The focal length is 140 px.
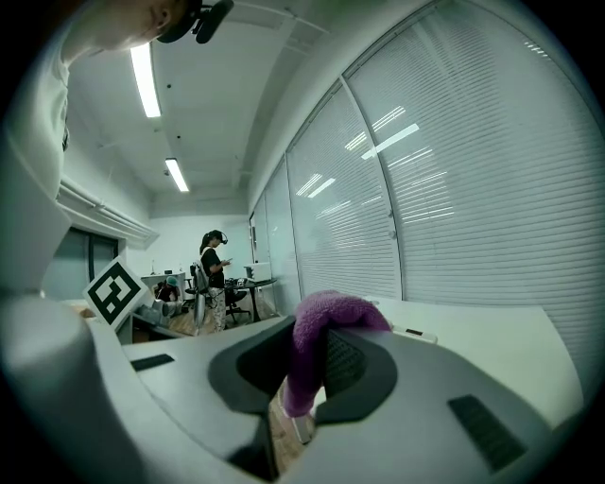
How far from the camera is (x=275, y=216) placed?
211.0 centimetres

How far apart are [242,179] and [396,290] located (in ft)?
14.884

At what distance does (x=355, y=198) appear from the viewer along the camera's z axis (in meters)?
0.821

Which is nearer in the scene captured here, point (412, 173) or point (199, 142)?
point (412, 173)

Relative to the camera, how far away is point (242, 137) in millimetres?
2252

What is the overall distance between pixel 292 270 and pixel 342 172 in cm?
121.0

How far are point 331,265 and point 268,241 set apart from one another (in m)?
1.709

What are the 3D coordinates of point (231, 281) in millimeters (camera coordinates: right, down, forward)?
(-1073, 500, 1899)

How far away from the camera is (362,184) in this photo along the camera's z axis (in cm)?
76.3

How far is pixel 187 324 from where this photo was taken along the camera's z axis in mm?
1952

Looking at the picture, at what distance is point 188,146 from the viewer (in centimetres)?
209.0

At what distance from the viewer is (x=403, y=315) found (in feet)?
1.509

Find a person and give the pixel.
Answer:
[213, 275]

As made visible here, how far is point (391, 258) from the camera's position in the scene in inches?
25.71

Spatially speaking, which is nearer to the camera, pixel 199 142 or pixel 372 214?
pixel 372 214

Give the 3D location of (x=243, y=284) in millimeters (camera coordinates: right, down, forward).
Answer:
(-829, 500, 1790)

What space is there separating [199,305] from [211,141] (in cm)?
302.7

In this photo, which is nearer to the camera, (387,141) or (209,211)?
(387,141)
